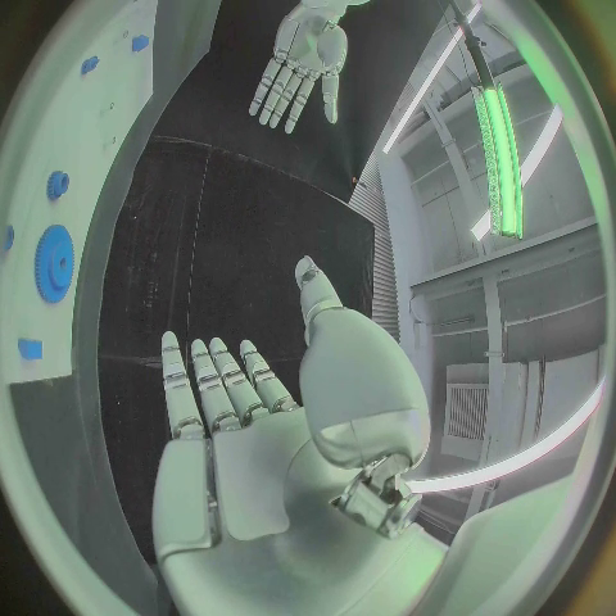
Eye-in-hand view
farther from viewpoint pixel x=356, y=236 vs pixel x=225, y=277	pixel x=356, y=236
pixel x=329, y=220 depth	40.6 inches
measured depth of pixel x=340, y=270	41.3 inches
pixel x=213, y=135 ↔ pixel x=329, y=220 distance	30.3 inches
